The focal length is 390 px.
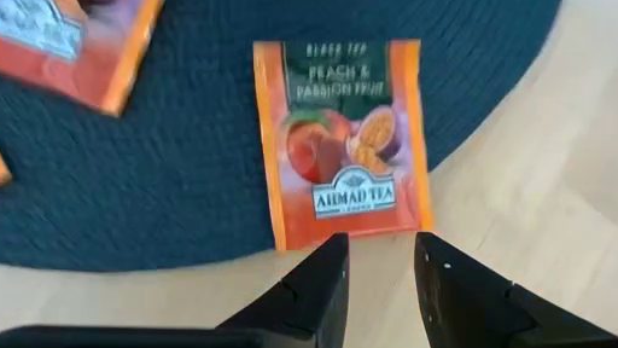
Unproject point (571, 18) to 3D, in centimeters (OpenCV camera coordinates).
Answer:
(14.1, -8.3, 20.0)

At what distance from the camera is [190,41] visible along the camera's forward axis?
0.490 feet

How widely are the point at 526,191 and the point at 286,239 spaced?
12.6 centimetres

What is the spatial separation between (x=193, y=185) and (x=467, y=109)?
12.7 centimetres

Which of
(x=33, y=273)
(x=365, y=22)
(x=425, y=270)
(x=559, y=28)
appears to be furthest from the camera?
(x=559, y=28)

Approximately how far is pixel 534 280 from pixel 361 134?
4.76 inches

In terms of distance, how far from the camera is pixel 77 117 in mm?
139

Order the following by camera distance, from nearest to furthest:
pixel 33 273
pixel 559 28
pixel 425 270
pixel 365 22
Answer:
pixel 425 270
pixel 33 273
pixel 365 22
pixel 559 28

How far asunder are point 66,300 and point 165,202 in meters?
0.046

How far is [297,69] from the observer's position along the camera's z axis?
0.149 meters

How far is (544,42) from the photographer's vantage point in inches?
7.64

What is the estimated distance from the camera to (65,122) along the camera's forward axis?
0.453 feet

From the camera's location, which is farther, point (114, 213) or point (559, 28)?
point (559, 28)

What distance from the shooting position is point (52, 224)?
13.6 cm

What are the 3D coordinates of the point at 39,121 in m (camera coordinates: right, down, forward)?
(-0.090, -0.018, 0.136)

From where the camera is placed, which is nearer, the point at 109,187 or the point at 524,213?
the point at 109,187

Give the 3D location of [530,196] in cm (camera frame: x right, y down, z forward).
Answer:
(11.2, 1.1, 18.9)

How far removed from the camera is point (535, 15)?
192mm

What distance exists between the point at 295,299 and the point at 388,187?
0.312 feet

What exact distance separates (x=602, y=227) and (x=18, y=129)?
0.268m

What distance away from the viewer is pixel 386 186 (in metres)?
0.154

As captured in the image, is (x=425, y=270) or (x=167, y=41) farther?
(x=167, y=41)

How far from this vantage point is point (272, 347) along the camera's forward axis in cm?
3.7
